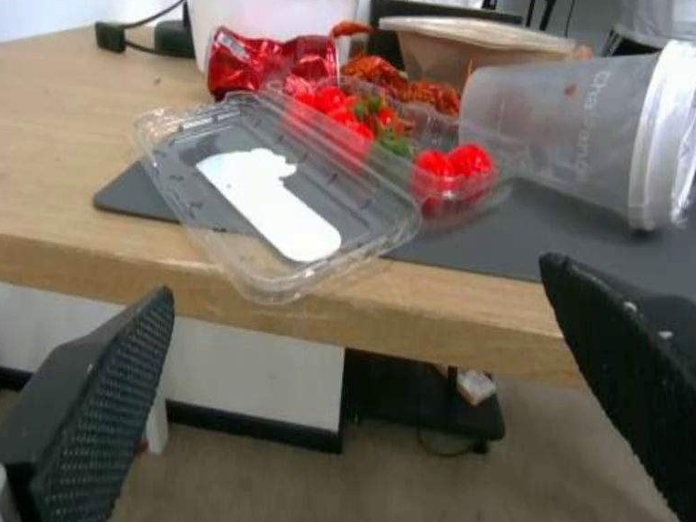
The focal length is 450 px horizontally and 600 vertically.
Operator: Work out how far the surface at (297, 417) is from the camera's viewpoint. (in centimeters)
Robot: 105.0
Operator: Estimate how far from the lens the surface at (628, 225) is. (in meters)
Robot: 0.284
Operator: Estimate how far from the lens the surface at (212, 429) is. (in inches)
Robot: 42.0
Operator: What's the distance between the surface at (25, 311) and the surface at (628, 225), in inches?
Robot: 46.3
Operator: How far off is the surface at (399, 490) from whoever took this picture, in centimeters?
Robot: 102.4
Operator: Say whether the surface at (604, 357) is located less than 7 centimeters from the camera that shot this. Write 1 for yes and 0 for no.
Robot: 0
